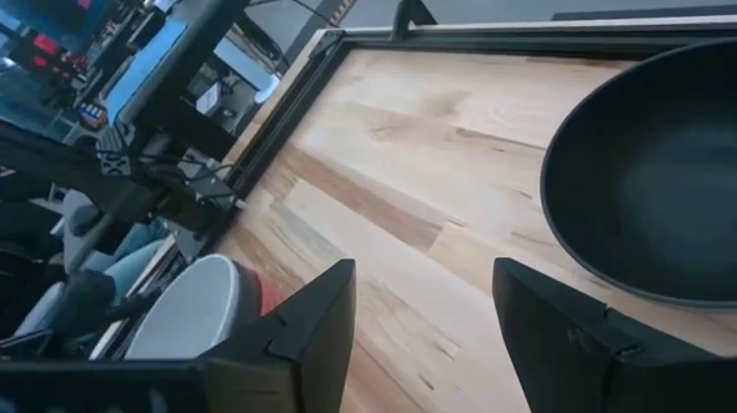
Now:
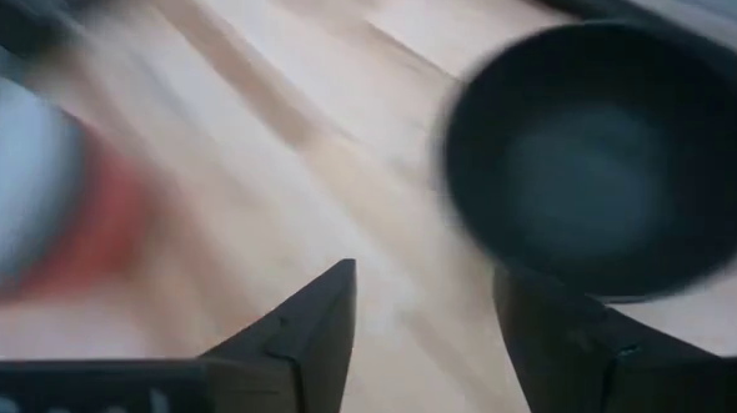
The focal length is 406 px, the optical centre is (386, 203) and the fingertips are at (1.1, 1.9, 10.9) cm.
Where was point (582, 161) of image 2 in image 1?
[700, 178]
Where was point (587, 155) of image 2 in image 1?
[703, 171]
